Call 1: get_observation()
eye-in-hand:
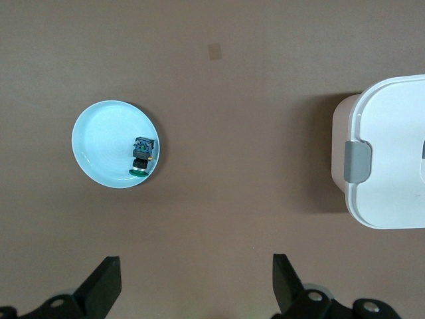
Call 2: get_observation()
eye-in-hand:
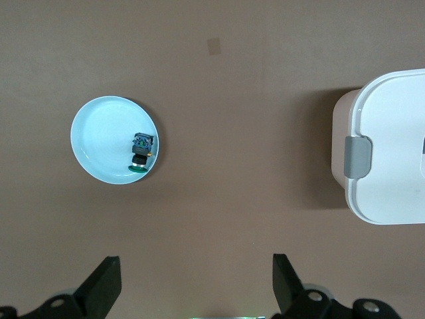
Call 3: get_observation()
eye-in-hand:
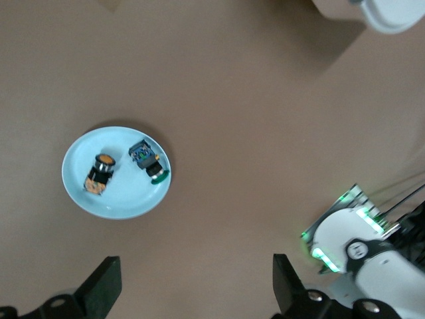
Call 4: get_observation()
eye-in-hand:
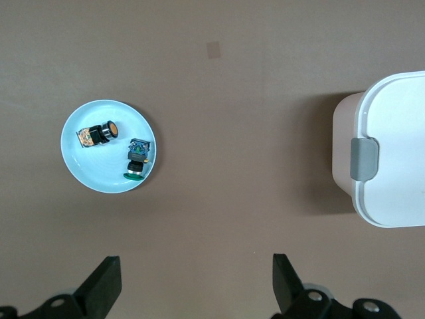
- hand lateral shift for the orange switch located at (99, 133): Left 21 cm
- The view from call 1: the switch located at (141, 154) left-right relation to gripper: Left
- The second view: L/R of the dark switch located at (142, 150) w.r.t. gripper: Left
